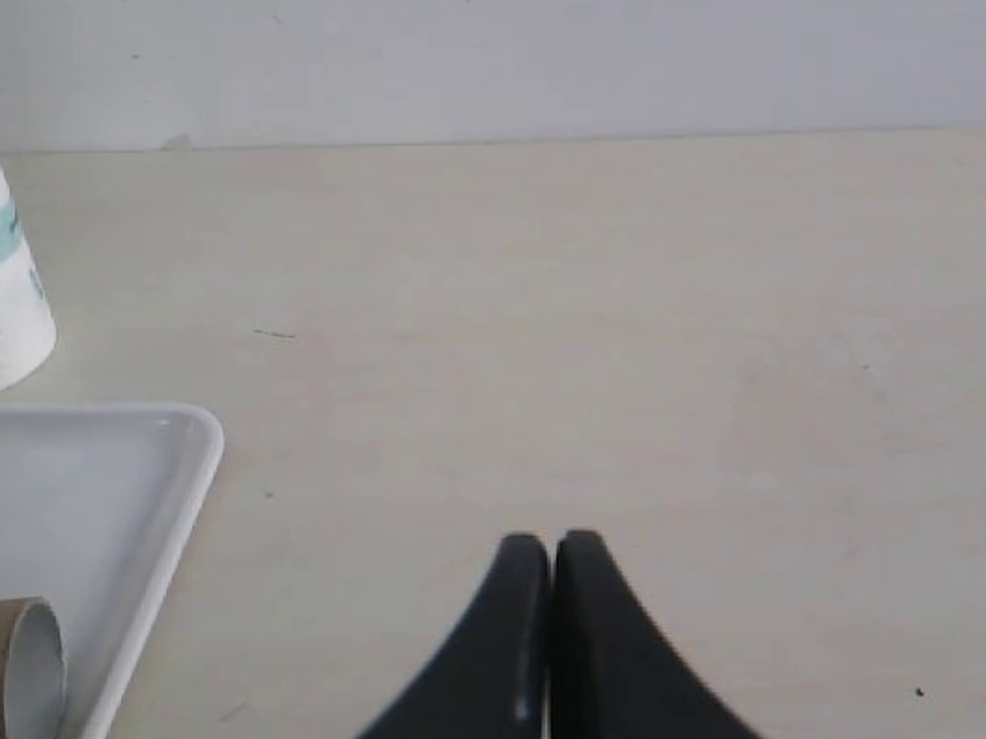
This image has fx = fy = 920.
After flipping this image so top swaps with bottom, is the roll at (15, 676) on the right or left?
left

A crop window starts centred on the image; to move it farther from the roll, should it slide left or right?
right

